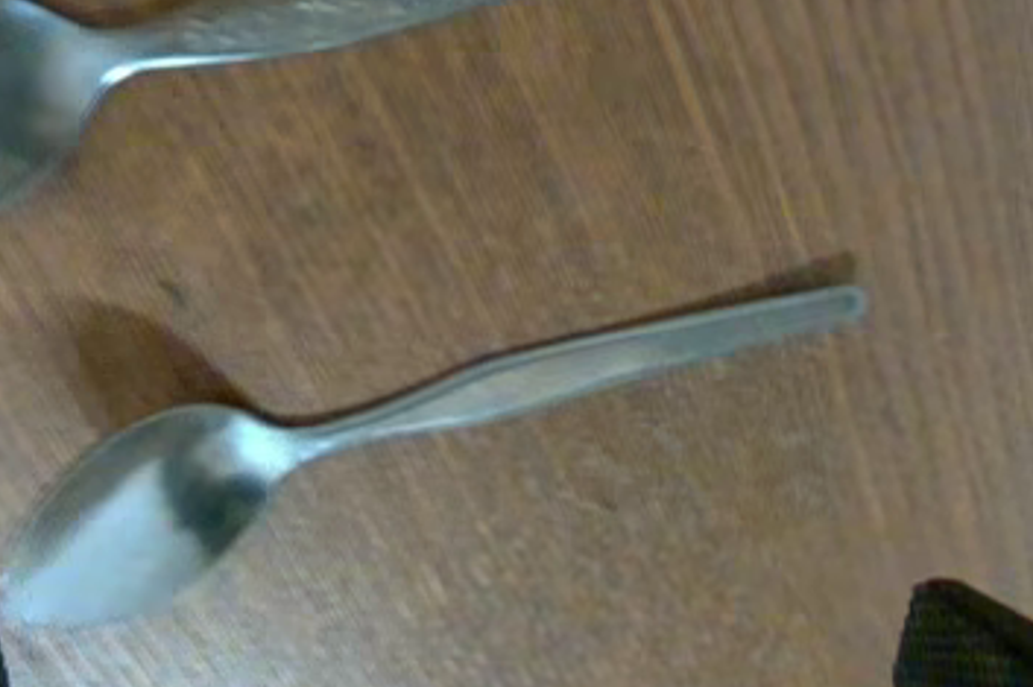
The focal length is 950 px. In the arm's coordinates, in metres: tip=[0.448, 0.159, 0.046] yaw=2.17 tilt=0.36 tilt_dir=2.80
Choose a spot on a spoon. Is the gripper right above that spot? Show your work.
Spoon: pixel (165, 489)
Going straight down, the gripper lands at: (347, 433)
Error right in the picture ≈ -0.027 m
Error up in the picture ≈ -0.006 m
Picture right, in the arm's axes = (cos(yaw), sin(yaw)) = (cos(2.17), sin(2.17)) = (-0.564, 0.826)
Picture up, in the arm's axes = (-sin(yaw), cos(yaw)) = (-0.826, -0.564)
Move = error right × picture right + error up × picture up = -0.027 × (-0.564, 0.826) + (-0.006) × (-0.826, -0.564) = (0.020, -0.019) m
New position = tip + move = (0.448, 0.159) + (0.020, -0.019) = (0.468, 0.140) m
Distance to move = √(0.020² + (-0.019)²) = 0.028 m
Lined up (within 0.02 m)? 0.028 ≥ 0.02, so no
